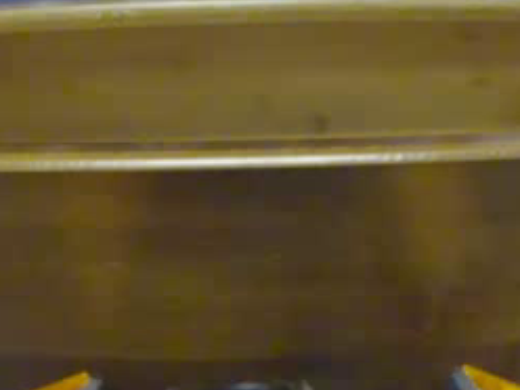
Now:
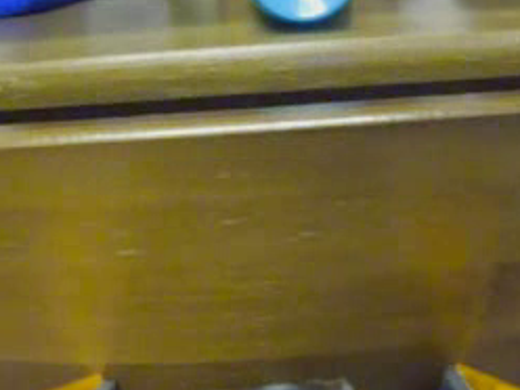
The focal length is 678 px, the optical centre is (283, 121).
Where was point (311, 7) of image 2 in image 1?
out of view
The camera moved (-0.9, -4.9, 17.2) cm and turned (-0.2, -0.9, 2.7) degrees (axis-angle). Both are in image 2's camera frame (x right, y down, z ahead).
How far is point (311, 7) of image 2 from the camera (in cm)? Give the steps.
Match in image 1: out of view, so can't triangulate
Depth ≈ 18.7 cm
